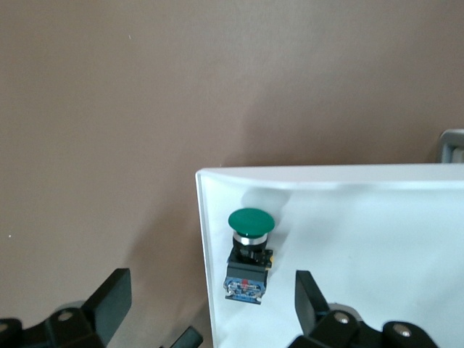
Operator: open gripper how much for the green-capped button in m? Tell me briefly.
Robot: Width-wise, the green-capped button comes in at 0.039 m.
